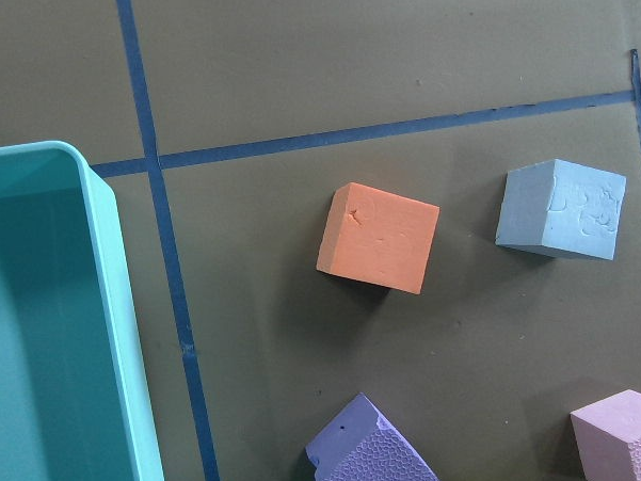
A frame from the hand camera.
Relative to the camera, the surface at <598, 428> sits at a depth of 38.0 cm.
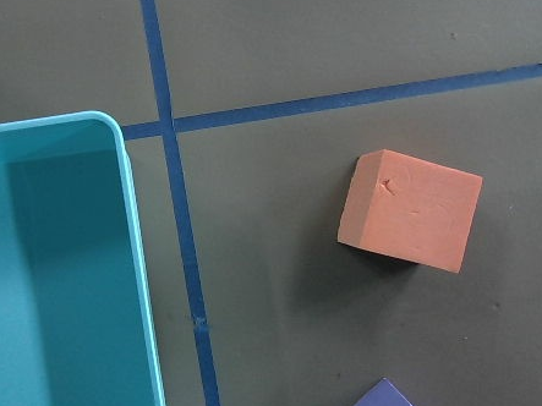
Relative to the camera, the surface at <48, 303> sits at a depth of 36.8 cm.
